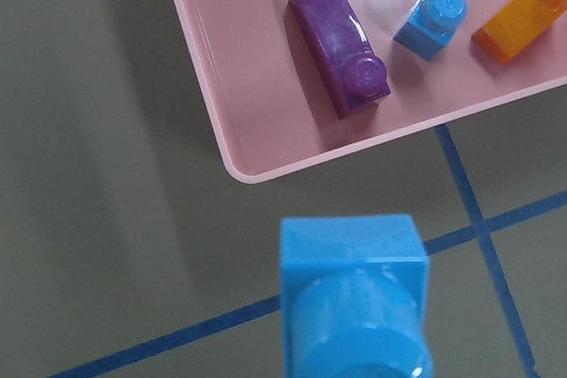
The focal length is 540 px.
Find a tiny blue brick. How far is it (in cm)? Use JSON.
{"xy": [439, 12], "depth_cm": 34.0}
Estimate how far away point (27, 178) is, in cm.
36.4
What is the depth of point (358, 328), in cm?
11.8
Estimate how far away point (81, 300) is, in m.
0.357
